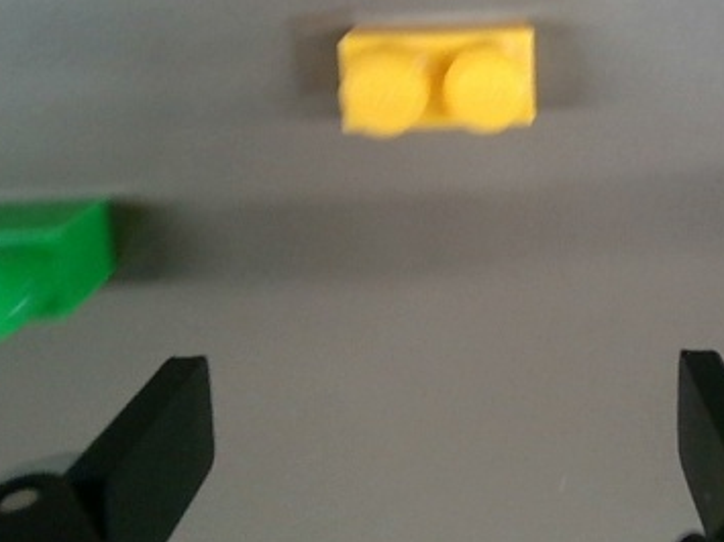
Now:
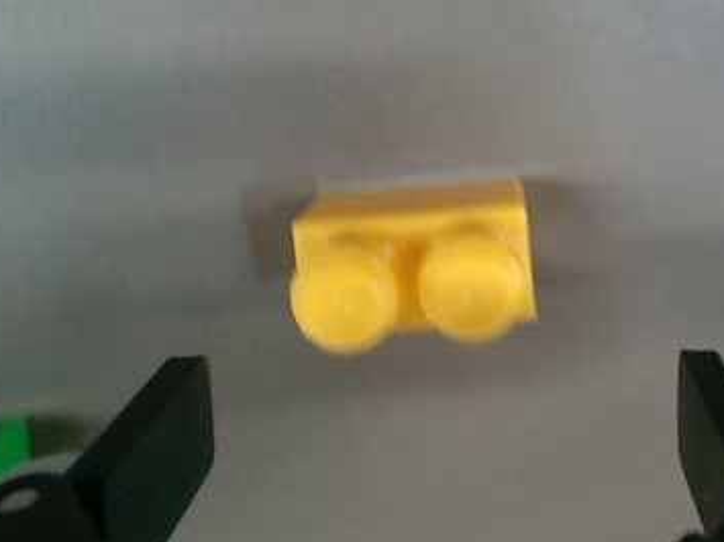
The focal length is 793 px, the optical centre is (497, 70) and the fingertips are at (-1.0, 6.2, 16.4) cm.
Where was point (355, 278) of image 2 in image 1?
[394, 74]
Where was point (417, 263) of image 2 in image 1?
[441, 71]
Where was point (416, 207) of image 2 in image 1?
[440, 30]
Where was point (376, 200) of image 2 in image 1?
[406, 27]
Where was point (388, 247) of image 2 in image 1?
[418, 56]
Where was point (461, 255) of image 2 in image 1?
[479, 64]
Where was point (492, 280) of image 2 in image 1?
[502, 83]
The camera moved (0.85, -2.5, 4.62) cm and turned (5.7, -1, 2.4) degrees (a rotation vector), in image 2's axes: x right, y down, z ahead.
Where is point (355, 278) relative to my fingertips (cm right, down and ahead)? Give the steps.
Same point in image 1: (394, 74)
Lens distortion: small
With the camera's turn undone = (394, 74) rotated by (-5.7, 1, -2.4) degrees = (409, 157)
Shift in y = 157 − 278 = -121 px
Pixels from centre = 157 − 70 = 87 px
Depth = (focal length × move down − pixels from centre × move ahead) ÷ shift = (793 × (-2.5) − 87 × 4.62) ÷ (-121) = (-1982.5 − 401.94) ÷ (-121) = -2384.44 ÷ (-121) = 19.7 cm
Right of the camera = (x − centre x) × depth ÷ focal length = (355 − 497) × 19.7 ÷ 793 = -3.5 cm
Down from the camera = (y − centre y) × depth ÷ focal length = (278 − 70) × 19.7 ÷ 793 = 5.2 cm
From the fingertips = (right, down, depth) − fingertips = (-3.5, 5.2, 19.7) − (-1.0, 6.2, 16.4) = (-2.5, -1.0, 3.3) cm
Between the fingers? no
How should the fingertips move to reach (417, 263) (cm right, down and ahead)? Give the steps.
Same point in image 1: (441, 71)
Lens distortion: small
With the camera's turn undone = (441, 71) rotated by (-5.7, 1, -2.4) degrees = (456, 152)
Shift in y = 152 − 263 = -111 px
Pixels from centre = 152 − 70 = 82 px
Depth = (focal length × move down − pixels from centre × move ahead) ÷ shift = (793 × (-2.5) − 82 × 4.62) ÷ (-111) = (-1982.5 − 378.84) ÷ (-111) = -2361.34 ÷ (-111) = 21.3 cm
Right of the camera = (x − centre x) × depth ÷ focal length = (417 − 497) × 21.3 ÷ 793 = -2.1 cm
Down from the camera = (y − centre y) × depth ÷ focal length = (263 − 70) × 21.3 ÷ 793 = 5.2 cm
From the fingertips = (right, down, depth) − fingertips = (-2.1, 5.2, 21.3) − (-1.0, 6.2, 16.4) = (-1.1, -1.0, 4.9) cm
Between the fingers? no
